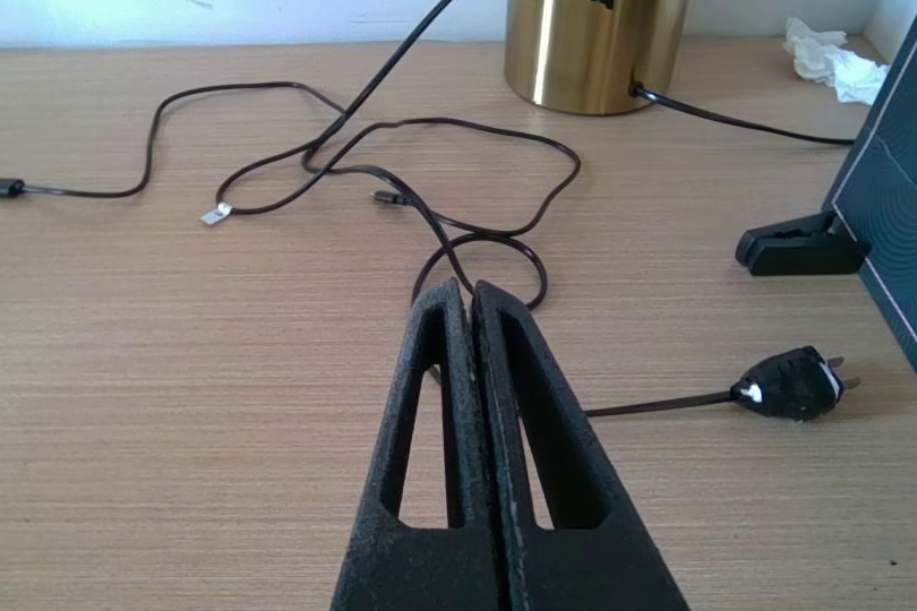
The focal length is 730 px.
Lengthwise, the black plug near (x=793, y=387) comes in at around 47mm.
The black plug near (x=793, y=387) is approximately 30mm in width.
